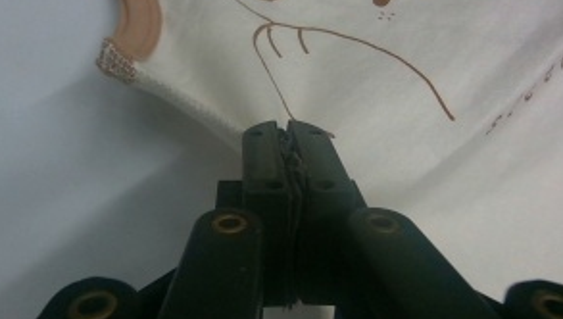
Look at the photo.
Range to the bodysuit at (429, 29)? roughly 0.194 meters
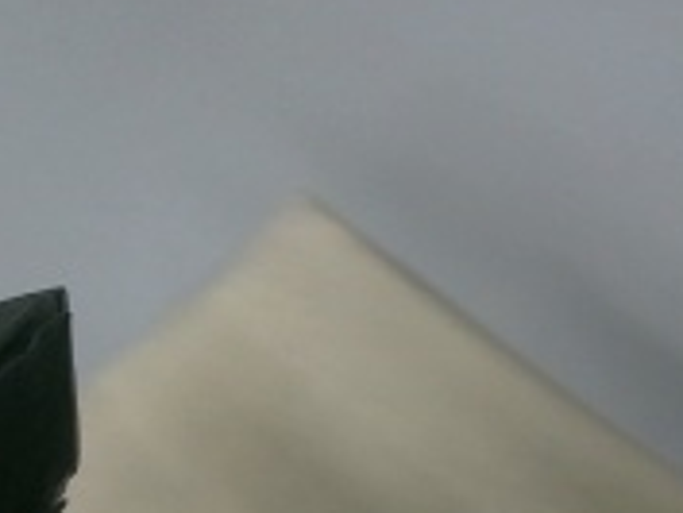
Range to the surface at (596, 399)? roughly 0.170 meters
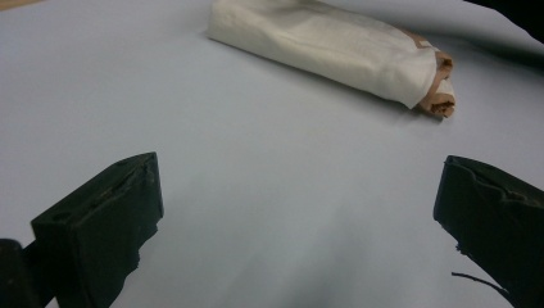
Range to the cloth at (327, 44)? roughly 0.241 meters
